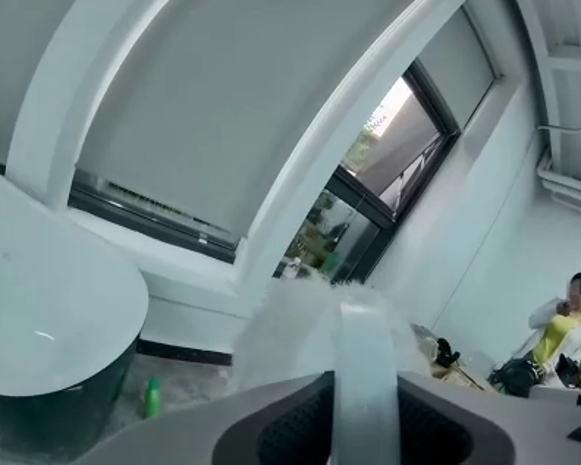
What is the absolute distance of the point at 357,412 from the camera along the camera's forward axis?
0.073 metres

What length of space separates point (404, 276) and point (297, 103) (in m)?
1.093

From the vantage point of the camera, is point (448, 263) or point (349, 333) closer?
point (349, 333)

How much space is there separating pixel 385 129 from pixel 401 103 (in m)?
0.215

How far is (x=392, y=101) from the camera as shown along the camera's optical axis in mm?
1251

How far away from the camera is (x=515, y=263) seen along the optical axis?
1.485m

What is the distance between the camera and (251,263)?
91.8 centimetres

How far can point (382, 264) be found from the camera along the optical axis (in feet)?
4.513

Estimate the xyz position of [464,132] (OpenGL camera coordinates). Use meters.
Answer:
(1.151, 0.761, -1.196)

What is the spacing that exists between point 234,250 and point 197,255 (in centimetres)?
20.0

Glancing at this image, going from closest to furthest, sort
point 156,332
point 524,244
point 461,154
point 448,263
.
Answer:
point 156,332
point 461,154
point 448,263
point 524,244

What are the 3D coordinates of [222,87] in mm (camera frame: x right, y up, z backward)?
(-276, 543, -798)

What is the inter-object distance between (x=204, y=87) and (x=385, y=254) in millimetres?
1327

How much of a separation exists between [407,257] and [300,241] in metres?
0.714

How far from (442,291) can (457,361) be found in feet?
2.149

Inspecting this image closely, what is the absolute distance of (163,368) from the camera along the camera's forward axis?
2.794 ft

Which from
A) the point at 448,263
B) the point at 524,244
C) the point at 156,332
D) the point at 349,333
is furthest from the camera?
the point at 524,244

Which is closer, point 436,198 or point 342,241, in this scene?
point 436,198

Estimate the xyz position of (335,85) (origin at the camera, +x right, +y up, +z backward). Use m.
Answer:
(0.162, 0.653, -0.897)

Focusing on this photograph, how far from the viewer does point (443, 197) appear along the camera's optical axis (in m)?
1.167

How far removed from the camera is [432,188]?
127.1 centimetres

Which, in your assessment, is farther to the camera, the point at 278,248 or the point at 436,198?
the point at 436,198

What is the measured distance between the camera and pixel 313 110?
0.918 meters
